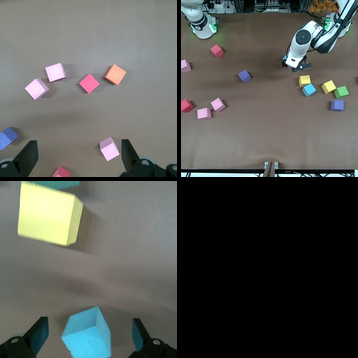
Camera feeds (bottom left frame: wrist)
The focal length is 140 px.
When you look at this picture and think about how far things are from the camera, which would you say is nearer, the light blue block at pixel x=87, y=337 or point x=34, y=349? Point x=34, y=349
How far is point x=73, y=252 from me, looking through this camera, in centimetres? About 23.9 cm
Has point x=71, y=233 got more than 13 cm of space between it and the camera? Yes
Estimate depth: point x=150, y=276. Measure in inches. About 9.2 in
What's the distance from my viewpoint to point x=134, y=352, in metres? About 0.085 m
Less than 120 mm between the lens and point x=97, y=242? No
